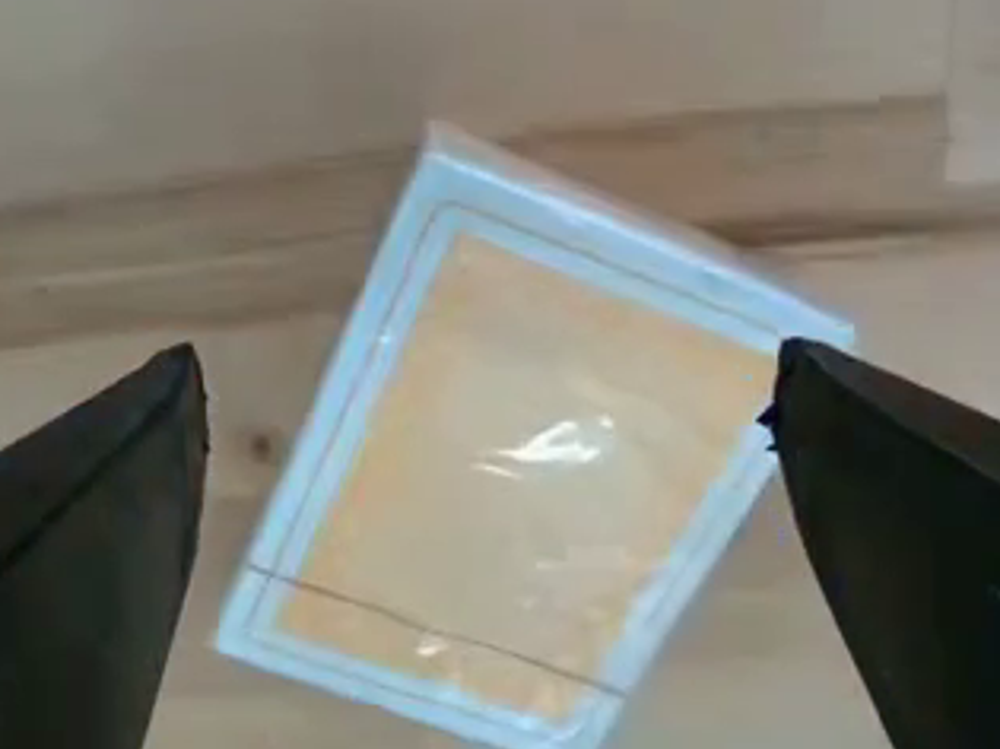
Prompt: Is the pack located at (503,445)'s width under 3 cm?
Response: no

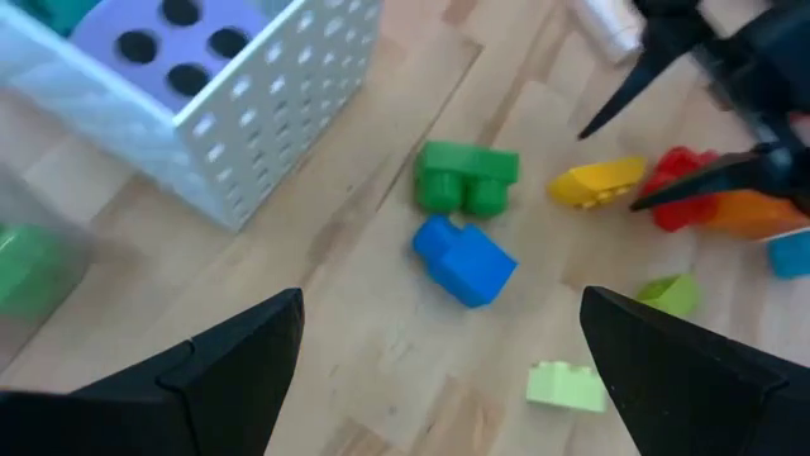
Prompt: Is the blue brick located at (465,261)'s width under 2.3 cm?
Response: no

